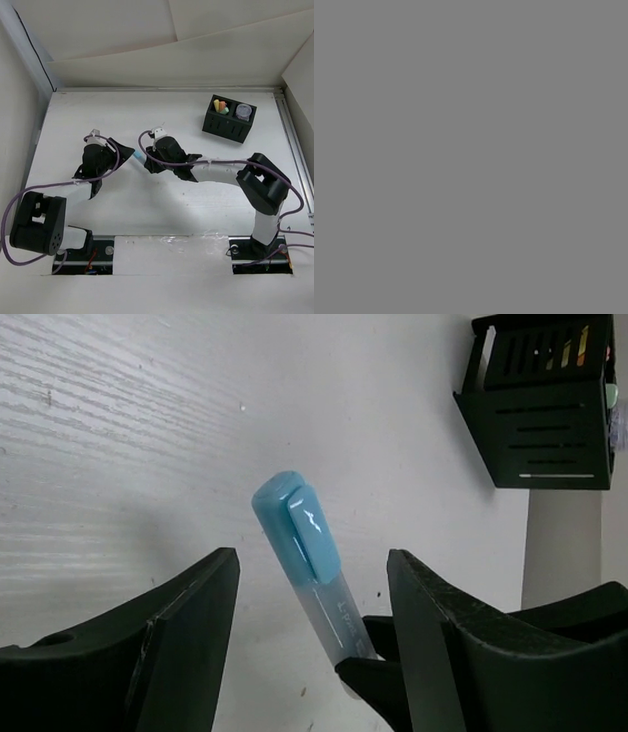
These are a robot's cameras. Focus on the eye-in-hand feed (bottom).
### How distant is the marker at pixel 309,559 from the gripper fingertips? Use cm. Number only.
1.6

